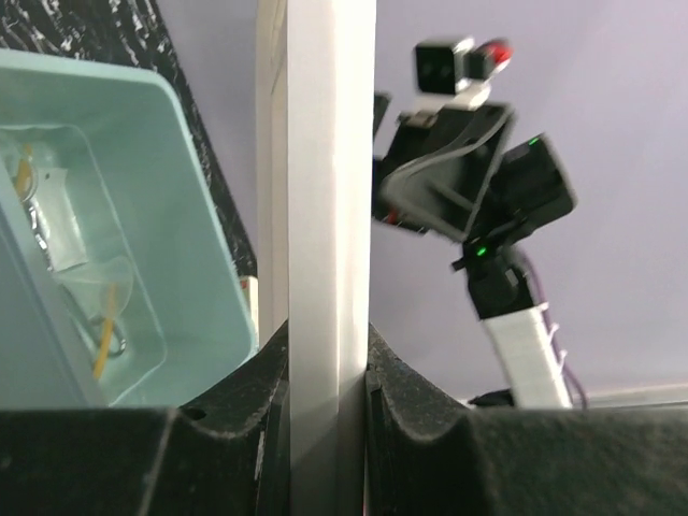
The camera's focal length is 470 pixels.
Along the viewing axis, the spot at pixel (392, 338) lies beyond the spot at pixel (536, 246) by 14.5 centimeters.
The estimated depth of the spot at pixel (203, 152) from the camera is 73.6 centimeters.
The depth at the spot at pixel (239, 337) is 47.4 centimeters.
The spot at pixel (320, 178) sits 8.7 centimeters from the camera.
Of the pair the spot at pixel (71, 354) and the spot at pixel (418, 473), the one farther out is the spot at pixel (71, 354).
